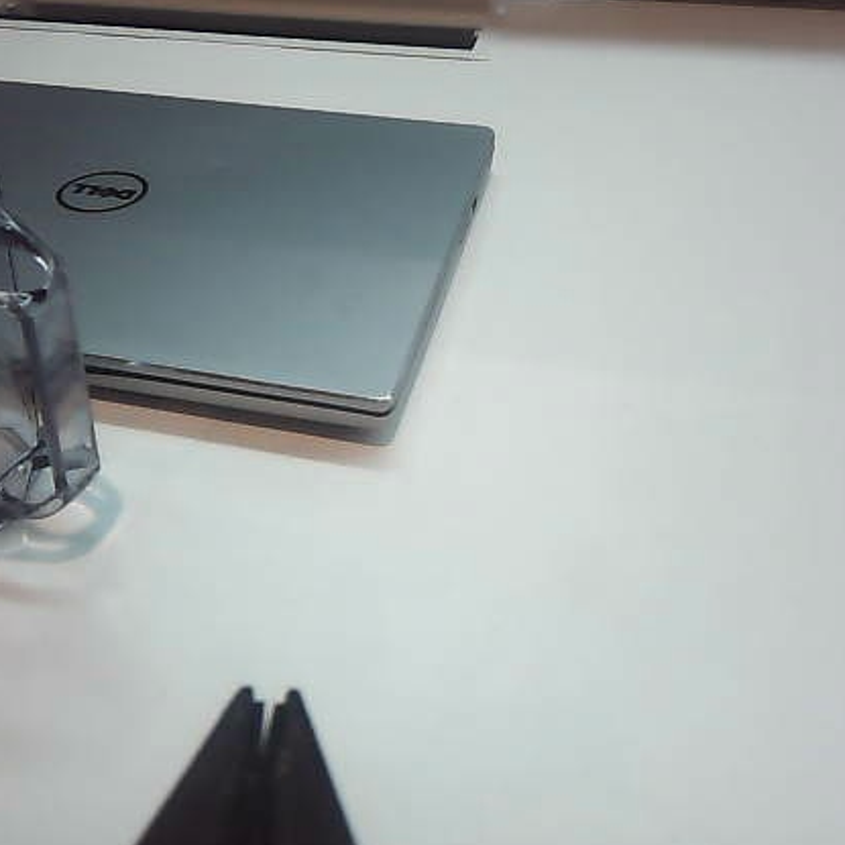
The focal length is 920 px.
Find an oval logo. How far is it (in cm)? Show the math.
Position in the image: (98, 192)
Edge pixels: (58, 192), (145, 192)
Span in the image = 145 - 58 = 87 px
Actual span: about 3.9 cm
Depth = focal length * actual span / span in the image = 920 * 3.9 / 87 = 41.2 cm
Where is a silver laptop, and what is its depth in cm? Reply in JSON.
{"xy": [257, 253], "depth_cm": 37.1}
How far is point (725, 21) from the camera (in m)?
0.66
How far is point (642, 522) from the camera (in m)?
0.28
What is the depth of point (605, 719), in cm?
22.8
